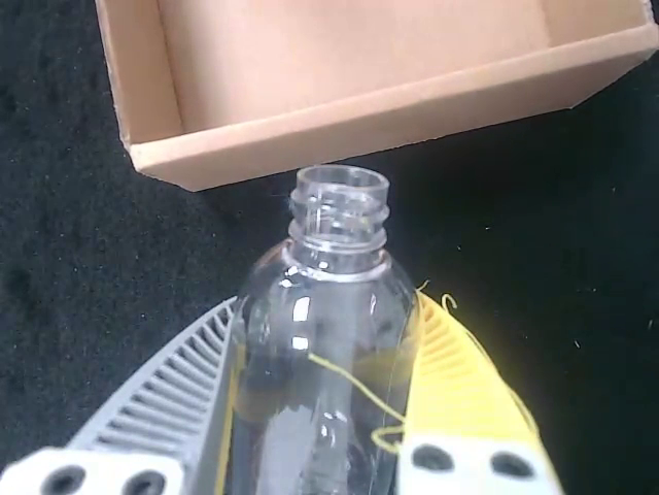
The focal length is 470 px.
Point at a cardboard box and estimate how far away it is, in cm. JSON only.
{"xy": [361, 113], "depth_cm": 13.9}
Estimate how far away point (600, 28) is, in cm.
15.6
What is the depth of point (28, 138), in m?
0.207
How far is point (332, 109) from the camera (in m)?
0.139
